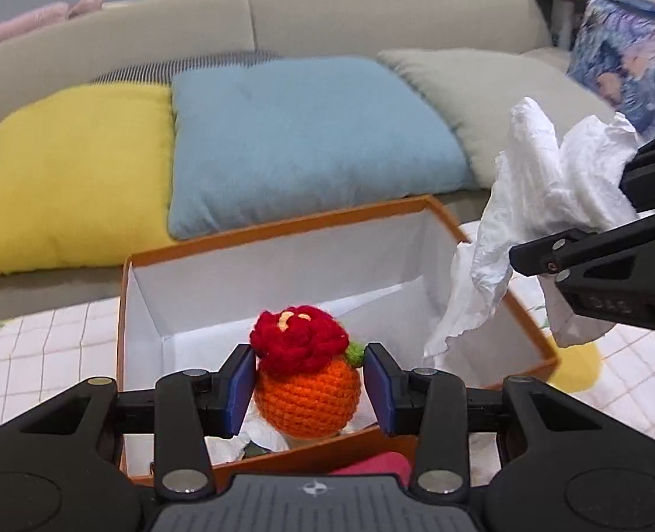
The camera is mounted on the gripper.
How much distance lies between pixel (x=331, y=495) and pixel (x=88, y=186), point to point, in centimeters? They're about 53.5 cm apart.
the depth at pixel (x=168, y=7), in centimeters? Roughly 91.0 cm.
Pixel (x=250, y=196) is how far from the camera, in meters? The depth is 0.499 m.
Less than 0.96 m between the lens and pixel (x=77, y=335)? yes
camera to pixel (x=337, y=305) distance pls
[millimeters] Maybe 452 mm.
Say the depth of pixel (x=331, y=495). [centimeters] Somewhere near 5.9 cm.
